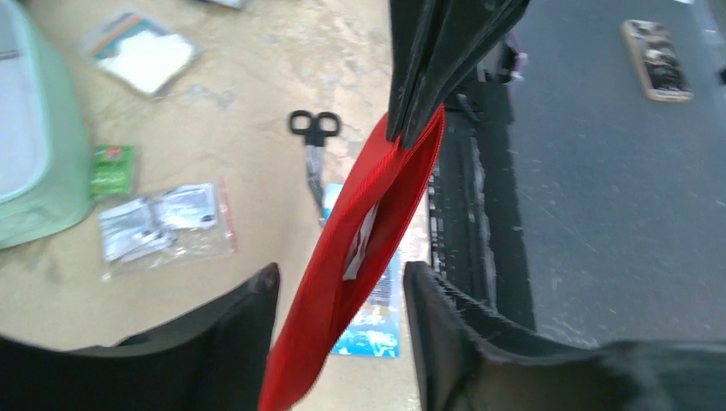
How big is the sideways gap from the hand to the green packet at [114, 170], and which way? Roughly is fine.
247 millimeters left
How far are the gripper fingertips from the black-handled scissors at [313, 132]? Roughly is fine.
318 millimeters
tcp to the green packet at [114, 170] along the approach axis, how far
Roughly is fine.
193 millimeters
